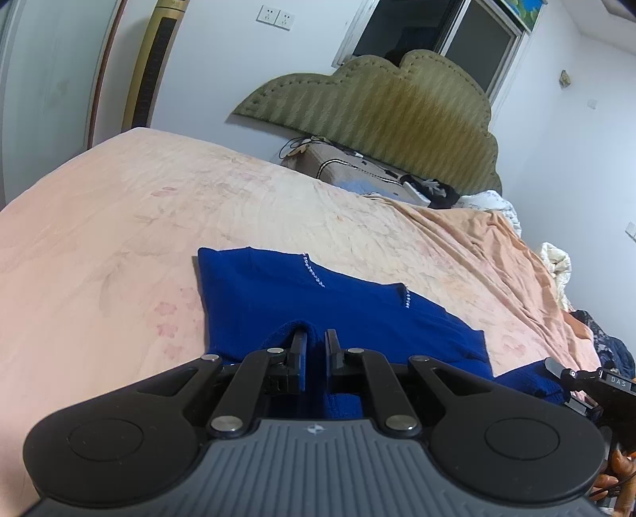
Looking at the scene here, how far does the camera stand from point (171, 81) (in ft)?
3.577

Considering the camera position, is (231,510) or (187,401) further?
(187,401)

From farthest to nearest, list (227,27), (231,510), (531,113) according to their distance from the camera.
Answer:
(531,113), (227,27), (231,510)

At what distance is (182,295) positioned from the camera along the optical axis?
300mm

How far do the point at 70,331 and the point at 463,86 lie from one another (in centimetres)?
202.1

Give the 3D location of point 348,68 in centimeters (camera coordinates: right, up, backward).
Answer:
(16.9, 97.5, -125.5)

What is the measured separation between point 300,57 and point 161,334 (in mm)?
1431

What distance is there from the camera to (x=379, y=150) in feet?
5.185

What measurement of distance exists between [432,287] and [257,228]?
1.149 feet

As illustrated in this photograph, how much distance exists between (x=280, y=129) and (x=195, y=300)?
1.319 metres

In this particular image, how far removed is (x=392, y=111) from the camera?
1442mm

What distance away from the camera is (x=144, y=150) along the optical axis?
1.729 feet

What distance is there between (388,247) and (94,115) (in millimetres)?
1486

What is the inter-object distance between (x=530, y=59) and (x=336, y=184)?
1.963 metres

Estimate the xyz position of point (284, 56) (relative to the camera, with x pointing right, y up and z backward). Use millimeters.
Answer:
(-145, 996, -1173)

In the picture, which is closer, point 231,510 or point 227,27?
point 231,510

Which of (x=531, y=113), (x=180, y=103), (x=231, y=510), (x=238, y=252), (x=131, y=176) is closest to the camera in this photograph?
(x=231, y=510)

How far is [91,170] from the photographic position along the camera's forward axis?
39.4 centimetres

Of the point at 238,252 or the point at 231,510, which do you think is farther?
the point at 238,252

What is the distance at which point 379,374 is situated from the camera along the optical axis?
8.3cm

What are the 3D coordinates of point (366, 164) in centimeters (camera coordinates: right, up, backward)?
(27.4, 52.4, -149.9)

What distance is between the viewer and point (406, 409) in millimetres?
63

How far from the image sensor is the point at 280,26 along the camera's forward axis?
1070 mm
